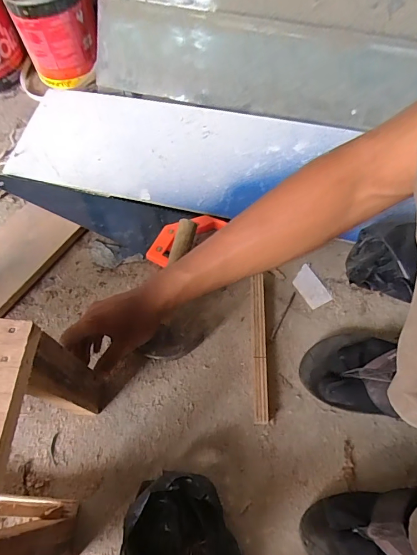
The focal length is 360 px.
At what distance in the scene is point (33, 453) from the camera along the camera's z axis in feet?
1.466

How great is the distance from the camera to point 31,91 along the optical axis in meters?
0.778

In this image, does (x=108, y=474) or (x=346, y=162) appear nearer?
(x=346, y=162)

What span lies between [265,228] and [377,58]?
483 millimetres

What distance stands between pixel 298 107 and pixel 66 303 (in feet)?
1.770

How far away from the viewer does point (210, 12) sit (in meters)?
0.697

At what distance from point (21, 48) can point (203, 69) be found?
1.192 feet

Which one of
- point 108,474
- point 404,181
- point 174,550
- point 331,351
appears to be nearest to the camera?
point 404,181

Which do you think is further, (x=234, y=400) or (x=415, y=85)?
(x=415, y=85)

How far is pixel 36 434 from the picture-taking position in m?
0.460

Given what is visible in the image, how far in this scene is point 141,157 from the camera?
66.4 centimetres

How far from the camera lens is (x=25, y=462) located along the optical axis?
441 millimetres

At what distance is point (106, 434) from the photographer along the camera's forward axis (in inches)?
18.11

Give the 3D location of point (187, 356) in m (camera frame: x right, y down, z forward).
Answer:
(-0.031, 0.118, 0.517)

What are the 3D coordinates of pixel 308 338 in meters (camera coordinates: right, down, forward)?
(0.146, 0.093, 0.535)

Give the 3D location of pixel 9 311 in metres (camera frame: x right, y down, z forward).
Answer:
(-0.303, 0.055, 0.540)

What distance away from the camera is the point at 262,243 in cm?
39.0

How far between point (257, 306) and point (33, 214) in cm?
39.4

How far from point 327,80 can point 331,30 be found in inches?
2.87

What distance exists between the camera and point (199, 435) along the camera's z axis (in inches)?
18.22

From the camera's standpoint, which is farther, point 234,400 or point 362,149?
point 234,400

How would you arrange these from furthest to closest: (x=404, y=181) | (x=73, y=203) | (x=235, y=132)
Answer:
1. (x=235, y=132)
2. (x=73, y=203)
3. (x=404, y=181)

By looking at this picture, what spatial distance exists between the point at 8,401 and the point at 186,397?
0.260 m
